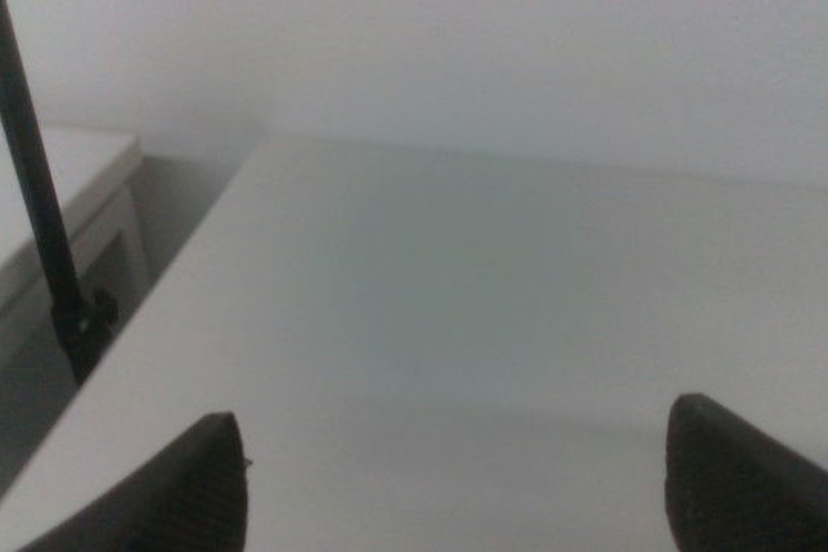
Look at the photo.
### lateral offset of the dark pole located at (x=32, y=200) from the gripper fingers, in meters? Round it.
Left 0.26 meters.

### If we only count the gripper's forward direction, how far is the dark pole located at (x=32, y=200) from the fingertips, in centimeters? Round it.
34 centimeters.

